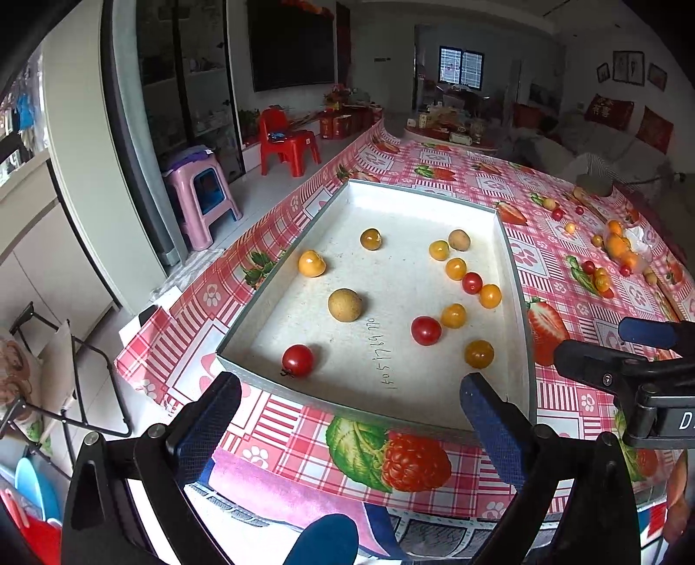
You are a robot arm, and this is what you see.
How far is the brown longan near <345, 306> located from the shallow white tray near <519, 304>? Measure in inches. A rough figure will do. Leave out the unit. 6
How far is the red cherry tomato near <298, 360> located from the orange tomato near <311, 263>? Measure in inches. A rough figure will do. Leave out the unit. 4
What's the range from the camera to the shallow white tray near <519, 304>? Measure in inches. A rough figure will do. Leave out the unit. 8
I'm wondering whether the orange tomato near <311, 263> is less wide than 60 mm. Yes.
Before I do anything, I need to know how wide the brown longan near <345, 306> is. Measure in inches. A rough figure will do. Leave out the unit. 1
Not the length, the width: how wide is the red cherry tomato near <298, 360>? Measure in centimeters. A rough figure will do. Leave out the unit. 2
